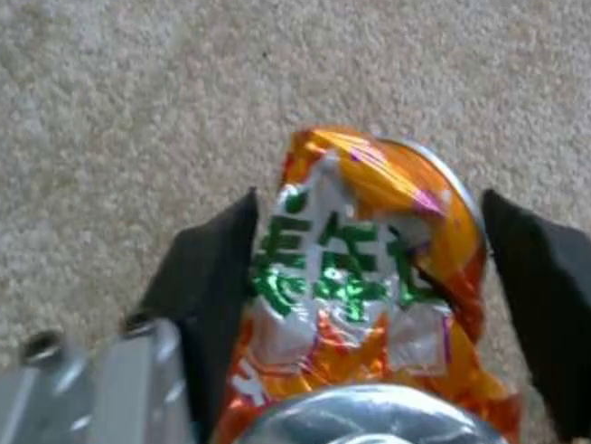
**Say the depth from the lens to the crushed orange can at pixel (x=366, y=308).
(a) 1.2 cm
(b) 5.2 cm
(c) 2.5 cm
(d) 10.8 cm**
d

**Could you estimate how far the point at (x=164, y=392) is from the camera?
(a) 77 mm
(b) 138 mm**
a

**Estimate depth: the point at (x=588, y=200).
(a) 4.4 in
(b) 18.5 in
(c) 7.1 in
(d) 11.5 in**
c

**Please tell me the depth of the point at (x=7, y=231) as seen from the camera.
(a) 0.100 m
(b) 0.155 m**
b

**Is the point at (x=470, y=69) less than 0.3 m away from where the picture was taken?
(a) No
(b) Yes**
b

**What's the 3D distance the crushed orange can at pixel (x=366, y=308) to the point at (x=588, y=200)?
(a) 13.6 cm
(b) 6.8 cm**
a

